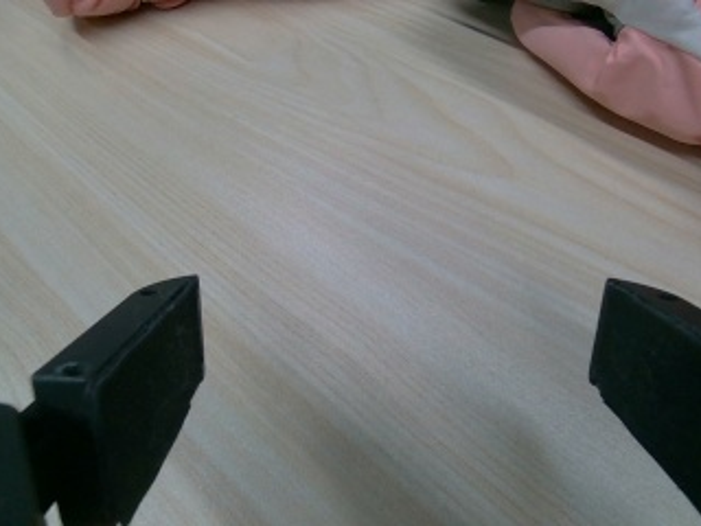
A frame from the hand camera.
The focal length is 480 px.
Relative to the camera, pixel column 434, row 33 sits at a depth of 21cm.
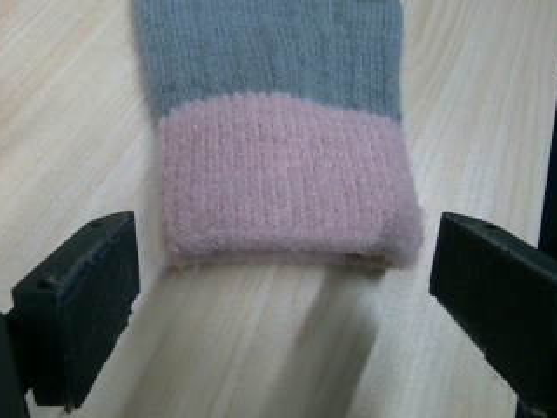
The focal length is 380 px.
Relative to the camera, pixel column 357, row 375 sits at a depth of 11cm.
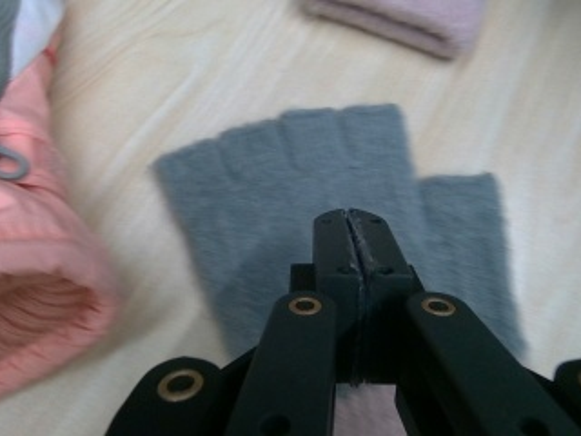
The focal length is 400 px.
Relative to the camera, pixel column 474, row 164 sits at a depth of 16cm.
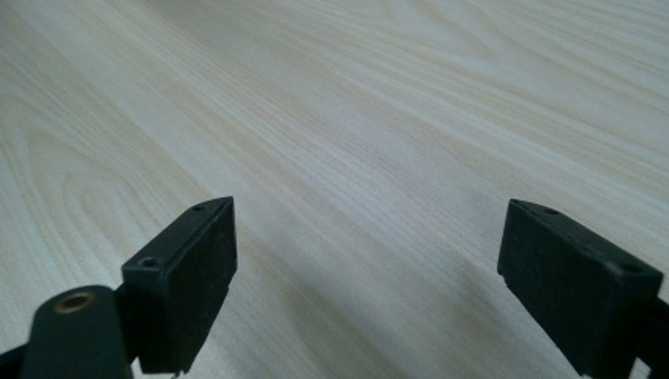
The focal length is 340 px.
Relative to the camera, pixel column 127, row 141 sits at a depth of 16cm.
